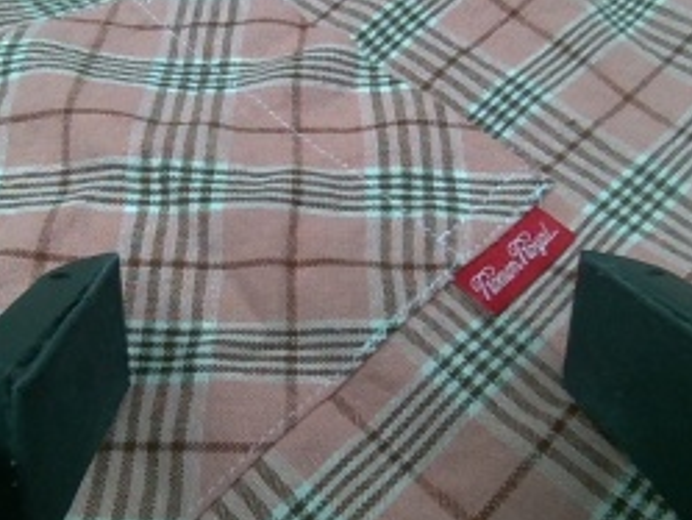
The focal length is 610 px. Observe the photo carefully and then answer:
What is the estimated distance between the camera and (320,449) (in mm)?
95

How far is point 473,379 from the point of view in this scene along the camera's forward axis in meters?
0.102

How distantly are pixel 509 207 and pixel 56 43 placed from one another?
4.05 inches

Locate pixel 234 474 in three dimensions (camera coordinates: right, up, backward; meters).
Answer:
(-0.017, -0.033, -0.092)

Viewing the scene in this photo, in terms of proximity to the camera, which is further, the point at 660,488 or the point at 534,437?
the point at 534,437

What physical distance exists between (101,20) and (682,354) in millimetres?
131

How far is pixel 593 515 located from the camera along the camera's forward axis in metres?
0.094

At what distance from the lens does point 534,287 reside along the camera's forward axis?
4.37 inches

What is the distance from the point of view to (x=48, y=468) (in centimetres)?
6.2

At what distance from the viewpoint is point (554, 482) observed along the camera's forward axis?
9.6cm

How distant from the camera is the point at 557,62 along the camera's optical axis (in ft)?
0.445

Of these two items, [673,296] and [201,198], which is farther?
[201,198]

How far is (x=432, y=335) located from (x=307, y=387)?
0.023 metres

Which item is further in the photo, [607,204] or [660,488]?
[607,204]

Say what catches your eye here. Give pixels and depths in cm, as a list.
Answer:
- chest pocket (120, 173): 11.2 cm

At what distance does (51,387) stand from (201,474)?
0.037 meters

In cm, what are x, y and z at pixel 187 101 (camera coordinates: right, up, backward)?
(-3.3, 3.3, -12.3)

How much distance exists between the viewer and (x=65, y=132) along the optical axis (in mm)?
115
